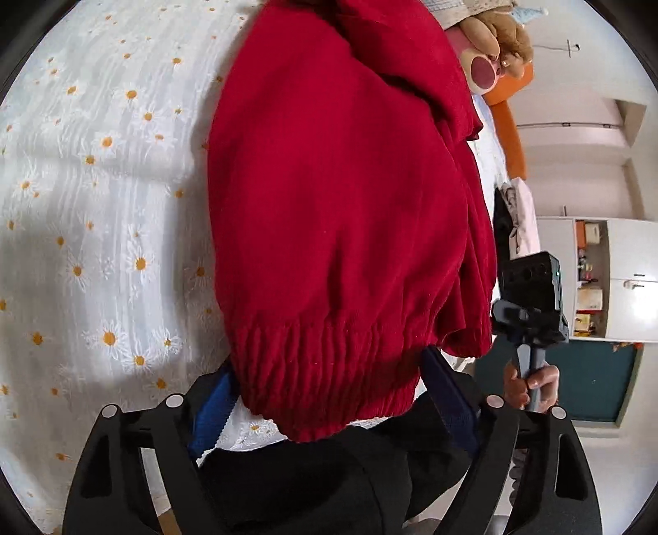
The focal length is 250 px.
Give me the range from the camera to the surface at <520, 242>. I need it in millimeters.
approximately 453 millimeters
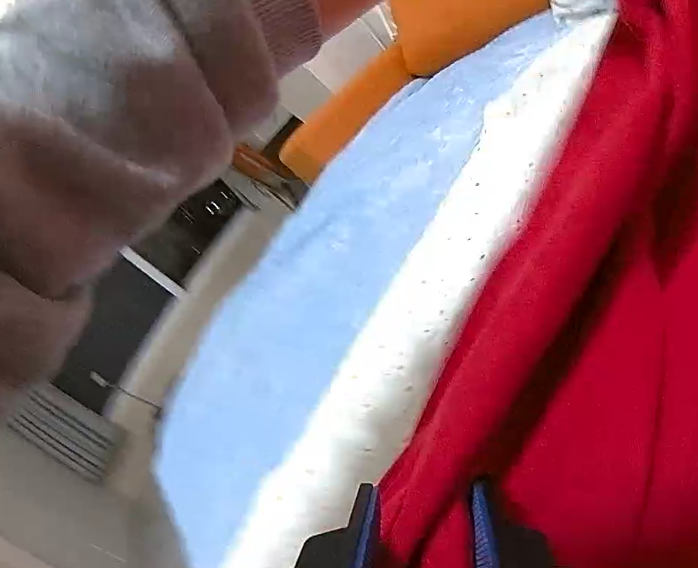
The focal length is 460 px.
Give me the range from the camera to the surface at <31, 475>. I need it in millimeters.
approximately 1785 millimeters
